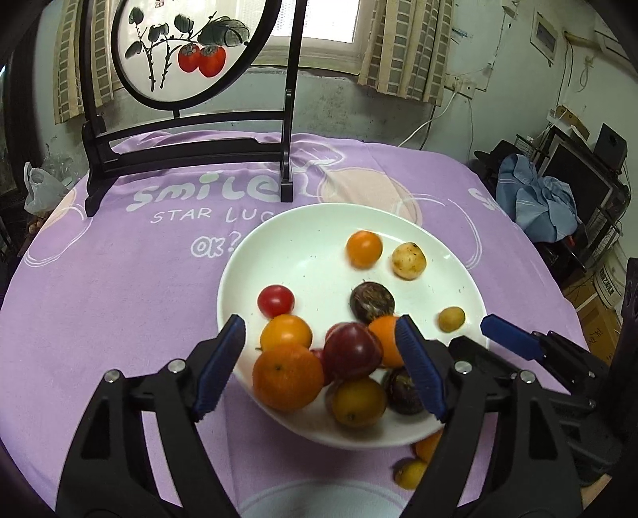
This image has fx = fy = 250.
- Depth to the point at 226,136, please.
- 0.430 m
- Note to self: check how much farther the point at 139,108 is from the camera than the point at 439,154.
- 0.166 m
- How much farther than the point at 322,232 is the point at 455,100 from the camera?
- 0.559 m
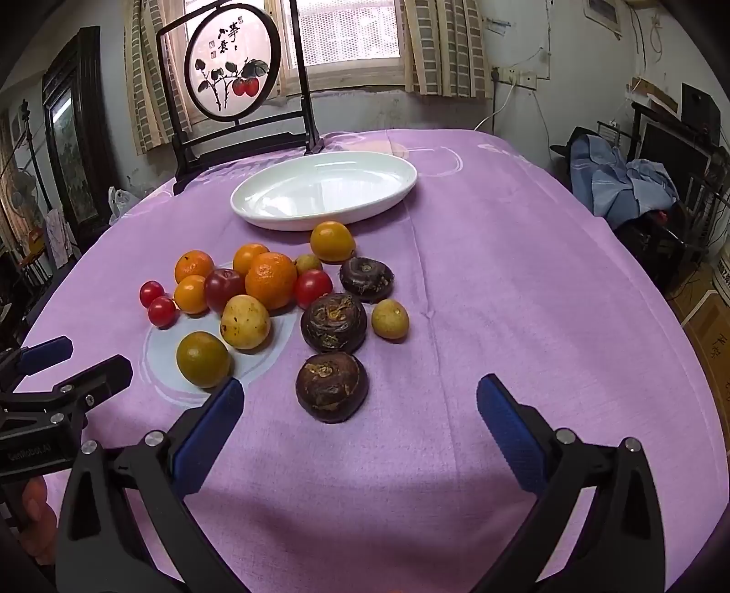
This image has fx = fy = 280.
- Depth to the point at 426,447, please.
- 0.133 m
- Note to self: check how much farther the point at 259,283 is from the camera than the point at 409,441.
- 0.064 m
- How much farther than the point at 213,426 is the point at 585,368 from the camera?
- 0.067 m
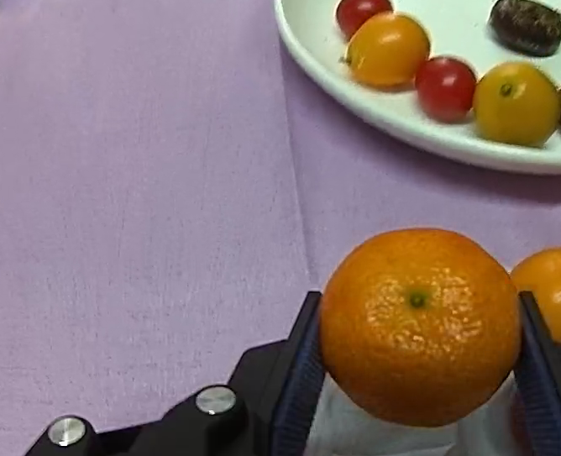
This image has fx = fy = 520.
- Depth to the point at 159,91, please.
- 0.266 m
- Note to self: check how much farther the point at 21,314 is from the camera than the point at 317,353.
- 0.094 m
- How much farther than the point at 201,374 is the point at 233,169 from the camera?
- 0.050 m
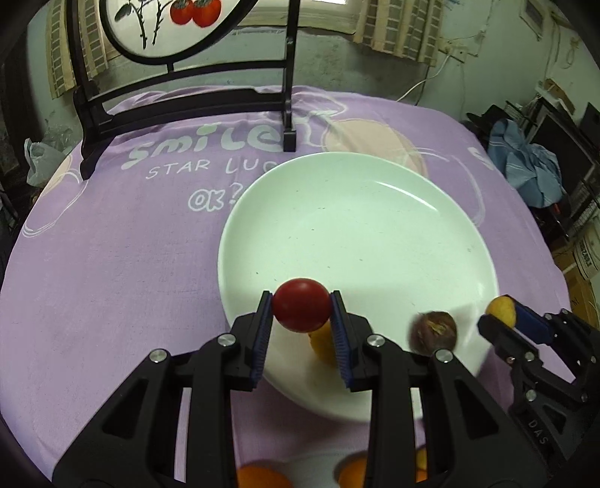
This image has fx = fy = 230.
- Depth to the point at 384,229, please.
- 0.221 m
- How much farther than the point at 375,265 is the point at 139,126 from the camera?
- 0.080 m
